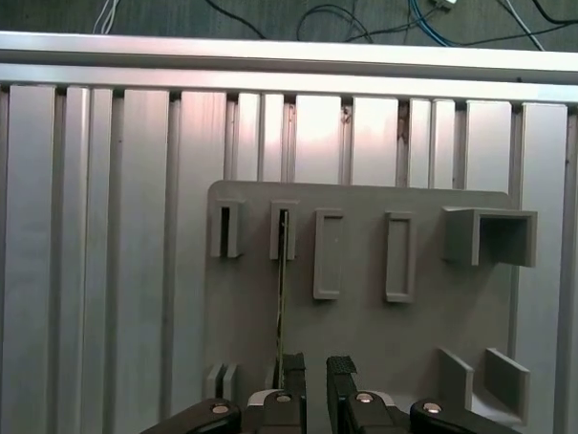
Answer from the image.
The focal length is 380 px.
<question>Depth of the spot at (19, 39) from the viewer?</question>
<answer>The spot at (19, 39) sits about 0.264 m away.</answer>
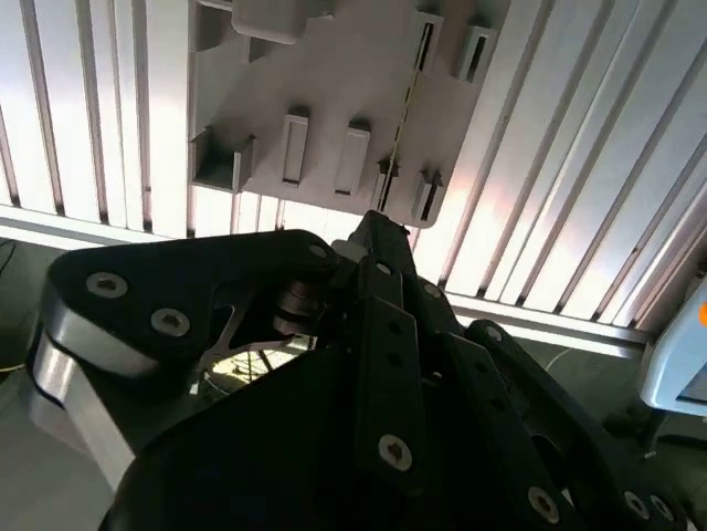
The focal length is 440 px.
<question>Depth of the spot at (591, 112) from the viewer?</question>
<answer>The spot at (591, 112) sits about 0.330 m away.</answer>
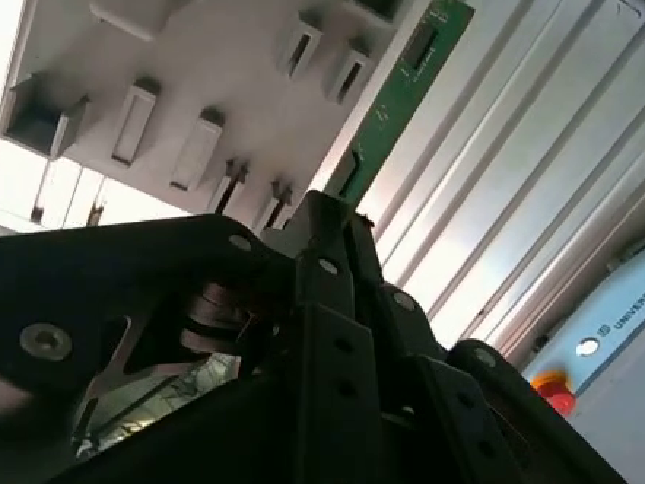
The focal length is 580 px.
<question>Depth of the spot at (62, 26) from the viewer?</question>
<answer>The spot at (62, 26) sits about 0.359 m away.</answer>
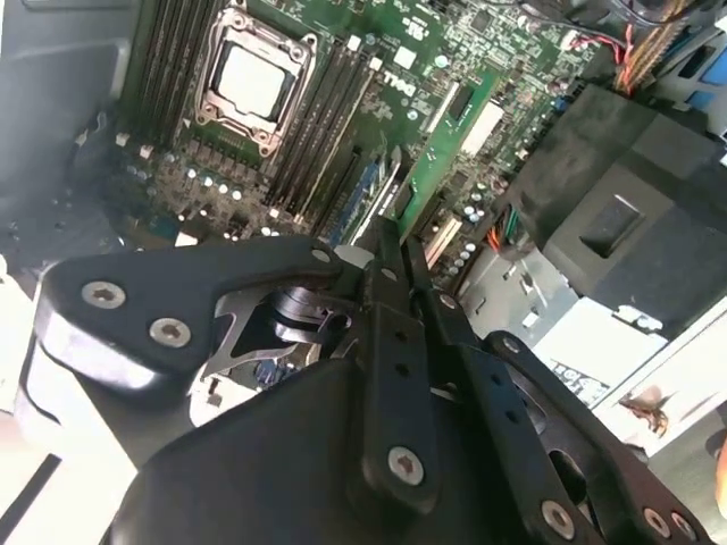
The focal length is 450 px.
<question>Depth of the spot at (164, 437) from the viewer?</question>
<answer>The spot at (164, 437) sits about 0.070 m away.</answer>
